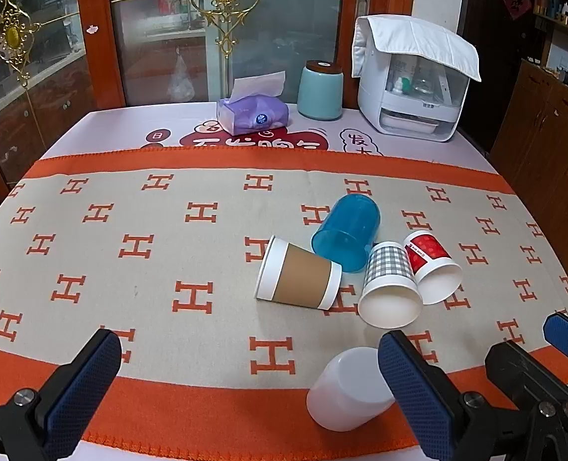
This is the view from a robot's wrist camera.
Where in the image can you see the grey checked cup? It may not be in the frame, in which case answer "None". (x=390, y=287)
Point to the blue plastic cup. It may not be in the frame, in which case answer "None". (x=347, y=228)
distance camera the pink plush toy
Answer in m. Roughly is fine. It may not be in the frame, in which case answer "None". None
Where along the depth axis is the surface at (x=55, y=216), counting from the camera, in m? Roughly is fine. ~0.40 m
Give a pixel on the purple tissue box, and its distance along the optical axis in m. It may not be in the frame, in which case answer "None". (x=253, y=116), 0.60 m
